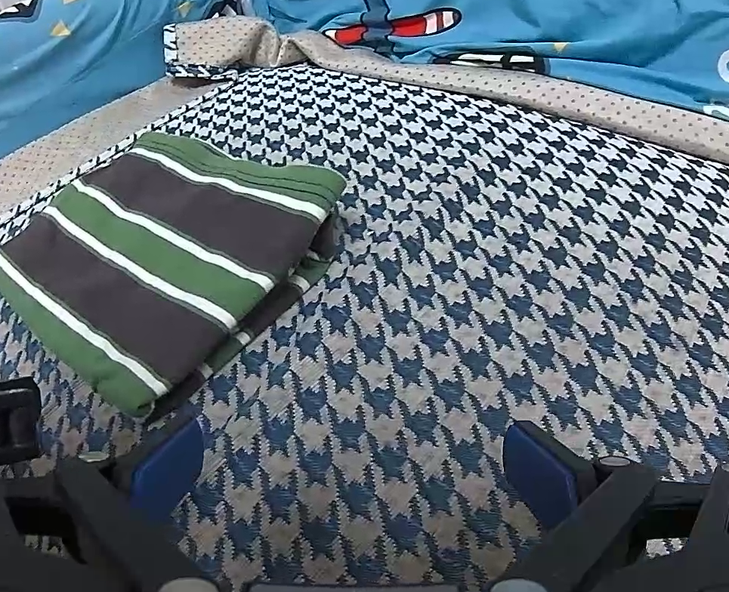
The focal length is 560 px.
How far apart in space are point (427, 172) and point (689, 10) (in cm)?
25.1

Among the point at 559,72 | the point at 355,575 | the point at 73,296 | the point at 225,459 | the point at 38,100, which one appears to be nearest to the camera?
the point at 355,575

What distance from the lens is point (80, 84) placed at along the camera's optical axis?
0.505 metres

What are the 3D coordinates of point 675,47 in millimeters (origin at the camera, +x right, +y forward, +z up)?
(250, 370, 198)

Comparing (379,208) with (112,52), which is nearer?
(379,208)

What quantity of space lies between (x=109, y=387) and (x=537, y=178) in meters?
0.295

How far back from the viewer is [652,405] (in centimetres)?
23.6

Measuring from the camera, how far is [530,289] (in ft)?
0.983

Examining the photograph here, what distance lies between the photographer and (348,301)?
0.989ft

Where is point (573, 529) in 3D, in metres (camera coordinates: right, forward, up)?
(0.029, 0.070, -0.032)

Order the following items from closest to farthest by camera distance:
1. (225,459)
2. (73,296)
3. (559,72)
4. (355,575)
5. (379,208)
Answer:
(355,575)
(225,459)
(73,296)
(379,208)
(559,72)

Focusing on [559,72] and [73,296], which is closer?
[73,296]

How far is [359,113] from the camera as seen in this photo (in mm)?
469

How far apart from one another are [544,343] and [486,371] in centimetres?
3.5

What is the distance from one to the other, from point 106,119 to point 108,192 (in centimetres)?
22.9

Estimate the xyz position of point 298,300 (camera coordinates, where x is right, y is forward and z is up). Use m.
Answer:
(-0.037, 0.317, -0.002)

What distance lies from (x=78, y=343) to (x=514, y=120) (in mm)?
355

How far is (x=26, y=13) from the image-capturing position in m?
0.439

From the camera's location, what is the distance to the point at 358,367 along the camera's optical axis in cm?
27.8

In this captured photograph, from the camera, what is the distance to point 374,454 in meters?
0.240

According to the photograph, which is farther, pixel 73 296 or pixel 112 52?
pixel 112 52

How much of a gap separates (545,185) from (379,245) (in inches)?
4.89

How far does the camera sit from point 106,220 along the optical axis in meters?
0.337
